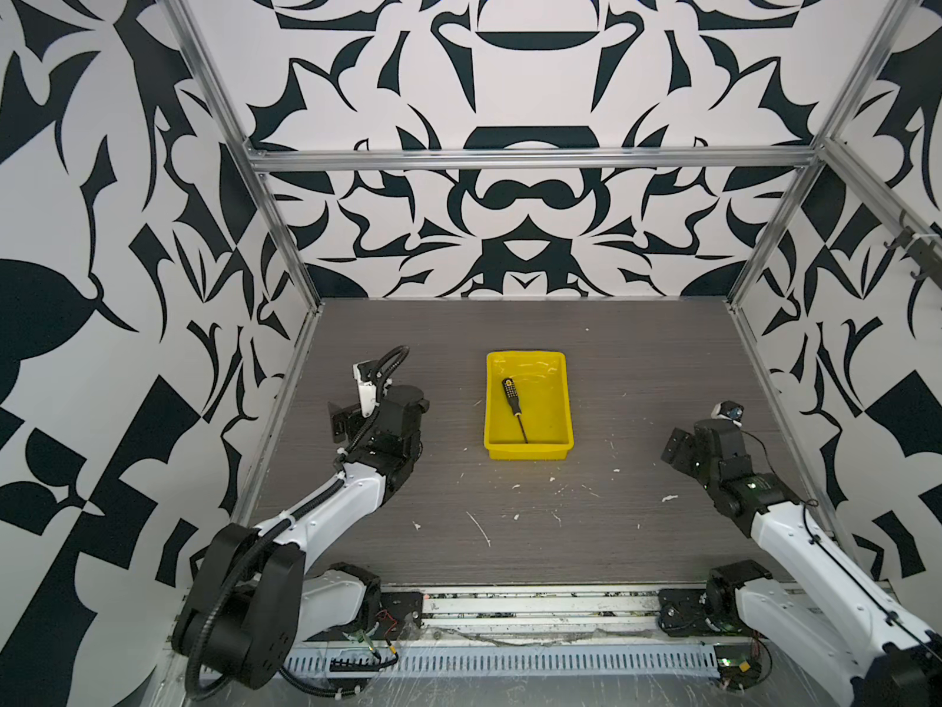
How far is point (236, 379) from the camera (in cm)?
94.4
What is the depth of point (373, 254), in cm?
117.7
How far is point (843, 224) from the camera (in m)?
0.892
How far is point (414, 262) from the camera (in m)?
1.190
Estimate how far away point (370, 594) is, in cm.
65.9
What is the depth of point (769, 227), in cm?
109.1
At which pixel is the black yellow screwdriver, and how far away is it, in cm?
(510, 387), 101.8 cm
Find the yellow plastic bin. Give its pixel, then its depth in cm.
(540, 379), 107.0 cm
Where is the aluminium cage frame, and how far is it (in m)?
(828, 155), 0.898 m
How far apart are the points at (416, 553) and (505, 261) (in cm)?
72.3
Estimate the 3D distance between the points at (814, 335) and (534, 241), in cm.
66.8
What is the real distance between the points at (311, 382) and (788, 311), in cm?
116.3
